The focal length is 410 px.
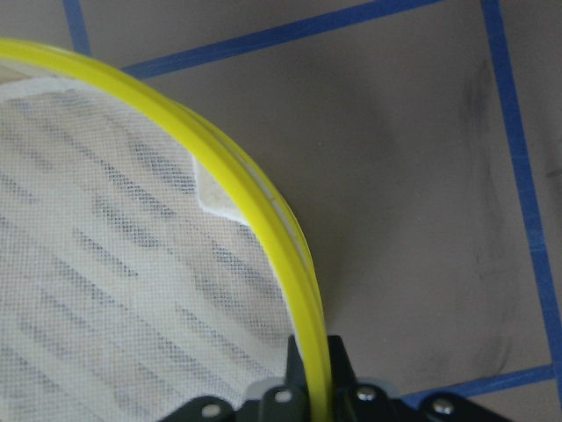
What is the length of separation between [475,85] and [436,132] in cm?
3.4

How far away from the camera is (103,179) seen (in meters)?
0.15

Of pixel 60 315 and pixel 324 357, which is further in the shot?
pixel 60 315

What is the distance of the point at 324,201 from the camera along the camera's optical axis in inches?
9.68

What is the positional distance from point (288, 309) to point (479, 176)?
18.2 cm

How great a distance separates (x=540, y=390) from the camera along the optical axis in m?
0.25

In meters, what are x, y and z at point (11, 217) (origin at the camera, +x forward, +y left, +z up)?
(0.151, 0.103, -0.003)

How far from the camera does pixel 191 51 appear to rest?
242 mm

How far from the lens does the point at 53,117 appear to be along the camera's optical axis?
0.483 feet

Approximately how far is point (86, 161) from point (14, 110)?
0.03 metres

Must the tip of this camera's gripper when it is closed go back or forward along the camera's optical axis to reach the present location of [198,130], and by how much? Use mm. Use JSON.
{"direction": "back", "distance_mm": 56}

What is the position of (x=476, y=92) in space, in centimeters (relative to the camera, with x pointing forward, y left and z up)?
(23.7, -11.1, 6.7)

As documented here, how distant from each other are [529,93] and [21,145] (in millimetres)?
258

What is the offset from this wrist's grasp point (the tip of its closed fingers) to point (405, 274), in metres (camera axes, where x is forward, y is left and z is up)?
(0.088, -0.062, 0.020)

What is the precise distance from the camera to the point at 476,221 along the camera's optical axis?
24.3 centimetres

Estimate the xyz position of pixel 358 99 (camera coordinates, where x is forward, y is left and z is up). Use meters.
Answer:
(0.240, -0.043, 0.064)

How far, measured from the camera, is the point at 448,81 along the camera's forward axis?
0.777 ft

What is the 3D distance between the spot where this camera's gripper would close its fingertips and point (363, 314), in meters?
0.10

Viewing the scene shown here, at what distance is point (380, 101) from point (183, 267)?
6.05 inches

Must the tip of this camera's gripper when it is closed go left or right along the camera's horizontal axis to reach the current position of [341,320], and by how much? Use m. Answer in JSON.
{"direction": "right", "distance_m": 0.023}

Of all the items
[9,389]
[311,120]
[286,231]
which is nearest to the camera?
[286,231]

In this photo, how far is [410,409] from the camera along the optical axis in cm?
11.2

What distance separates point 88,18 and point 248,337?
0.21 m

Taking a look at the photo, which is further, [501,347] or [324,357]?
[501,347]

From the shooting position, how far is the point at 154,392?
0.15 meters

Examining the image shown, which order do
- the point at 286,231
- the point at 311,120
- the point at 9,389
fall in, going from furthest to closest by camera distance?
the point at 311,120 > the point at 9,389 > the point at 286,231

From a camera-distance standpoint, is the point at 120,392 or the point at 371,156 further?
the point at 371,156
